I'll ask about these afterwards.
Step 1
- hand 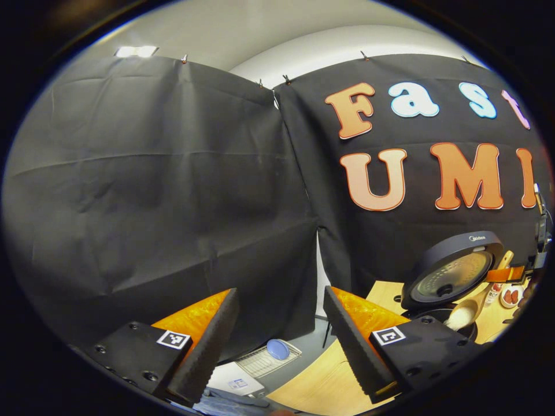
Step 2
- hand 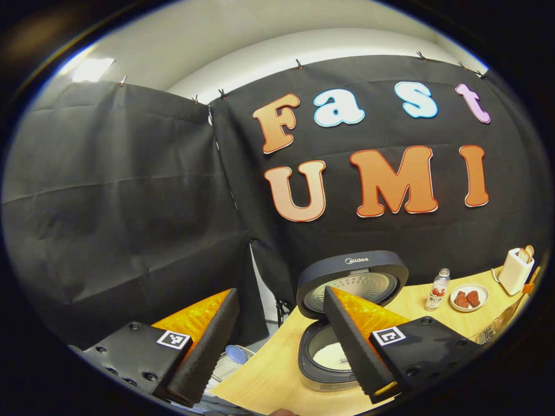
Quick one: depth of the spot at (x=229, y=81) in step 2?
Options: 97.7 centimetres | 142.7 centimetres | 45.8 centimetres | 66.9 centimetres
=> 97.7 centimetres
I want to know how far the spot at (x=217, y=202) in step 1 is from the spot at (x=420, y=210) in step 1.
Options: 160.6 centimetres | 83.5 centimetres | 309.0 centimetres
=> 83.5 centimetres
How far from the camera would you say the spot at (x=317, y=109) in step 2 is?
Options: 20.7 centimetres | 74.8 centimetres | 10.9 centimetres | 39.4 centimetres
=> 74.8 centimetres
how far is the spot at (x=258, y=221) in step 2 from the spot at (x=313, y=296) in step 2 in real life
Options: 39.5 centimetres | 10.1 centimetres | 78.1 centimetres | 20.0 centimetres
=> 78.1 centimetres
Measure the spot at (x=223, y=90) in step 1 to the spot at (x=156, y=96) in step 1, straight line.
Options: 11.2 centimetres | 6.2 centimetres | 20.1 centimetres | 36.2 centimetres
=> 36.2 centimetres
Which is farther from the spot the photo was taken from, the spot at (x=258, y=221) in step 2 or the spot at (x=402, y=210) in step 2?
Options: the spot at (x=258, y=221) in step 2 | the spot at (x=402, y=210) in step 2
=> the spot at (x=258, y=221) in step 2
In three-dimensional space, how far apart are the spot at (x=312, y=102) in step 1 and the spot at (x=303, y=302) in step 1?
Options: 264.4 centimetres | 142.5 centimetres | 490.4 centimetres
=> 142.5 centimetres
